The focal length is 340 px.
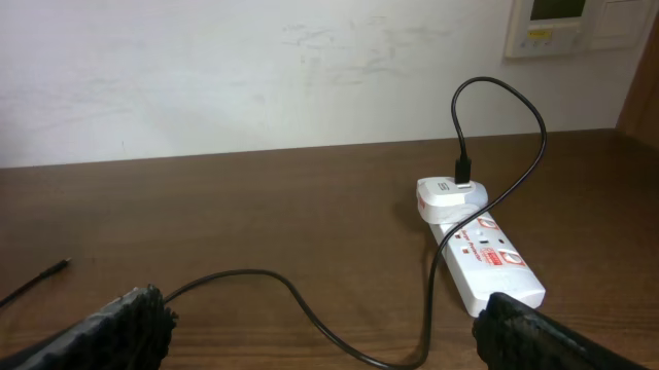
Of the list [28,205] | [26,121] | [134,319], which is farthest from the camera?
[26,121]

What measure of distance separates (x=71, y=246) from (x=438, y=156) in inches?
21.29

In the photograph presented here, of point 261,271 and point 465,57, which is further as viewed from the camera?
point 465,57

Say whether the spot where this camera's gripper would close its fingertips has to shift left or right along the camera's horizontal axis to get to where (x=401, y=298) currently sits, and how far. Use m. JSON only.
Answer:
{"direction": "right", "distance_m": 0.069}

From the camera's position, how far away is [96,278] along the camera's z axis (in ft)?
1.17

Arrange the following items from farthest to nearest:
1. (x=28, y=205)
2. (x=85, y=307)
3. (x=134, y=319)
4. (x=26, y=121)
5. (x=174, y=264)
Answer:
1. (x=26, y=121)
2. (x=28, y=205)
3. (x=174, y=264)
4. (x=85, y=307)
5. (x=134, y=319)

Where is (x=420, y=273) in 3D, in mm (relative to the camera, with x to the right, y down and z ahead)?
(94, 90, 334)

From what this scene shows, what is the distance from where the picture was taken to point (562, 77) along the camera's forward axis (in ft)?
1.90

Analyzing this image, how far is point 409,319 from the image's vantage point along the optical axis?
28.9 centimetres

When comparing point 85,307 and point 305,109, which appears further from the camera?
point 305,109

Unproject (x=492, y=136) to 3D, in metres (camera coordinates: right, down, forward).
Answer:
(0.315, -0.091, 0.630)

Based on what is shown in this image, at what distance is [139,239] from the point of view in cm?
41.0

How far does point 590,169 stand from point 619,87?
0.21 meters

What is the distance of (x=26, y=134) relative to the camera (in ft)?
1.97

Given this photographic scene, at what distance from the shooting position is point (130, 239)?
0.41m

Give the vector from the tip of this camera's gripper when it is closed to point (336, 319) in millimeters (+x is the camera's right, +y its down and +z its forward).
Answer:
(9, 84, 199)

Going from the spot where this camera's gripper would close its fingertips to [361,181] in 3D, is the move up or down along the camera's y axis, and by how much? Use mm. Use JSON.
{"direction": "up", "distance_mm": 39}

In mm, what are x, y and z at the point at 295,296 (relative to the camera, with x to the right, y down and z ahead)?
(-29, 105, 312)

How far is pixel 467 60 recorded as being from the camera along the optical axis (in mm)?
560

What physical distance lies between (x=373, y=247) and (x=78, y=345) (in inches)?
12.97

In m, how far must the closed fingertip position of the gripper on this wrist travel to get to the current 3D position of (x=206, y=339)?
0.23

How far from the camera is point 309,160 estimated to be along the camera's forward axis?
58.2 centimetres

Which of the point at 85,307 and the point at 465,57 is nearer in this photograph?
the point at 85,307

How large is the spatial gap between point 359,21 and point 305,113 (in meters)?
0.18

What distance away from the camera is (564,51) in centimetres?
54.9

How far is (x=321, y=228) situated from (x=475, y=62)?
397mm

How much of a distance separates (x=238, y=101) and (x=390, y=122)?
275mm
